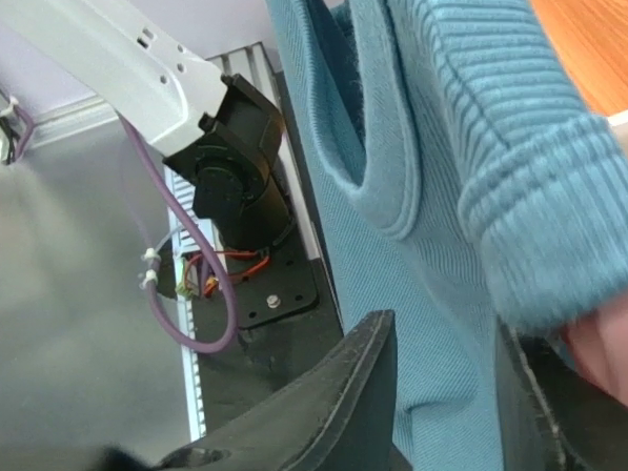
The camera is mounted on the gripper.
**depth of the spot at x=83, y=436**
about 22.2 in

**Find the distance between the spot at x=219, y=171 and the camera.**
about 20.6 in

**I need the actual distance from the spot at x=219, y=171 to the spot at x=587, y=433, not the on-screen one.**
about 18.3 in

**Estimate the camera's range to the spot at x=587, y=433.**
about 3.0 in

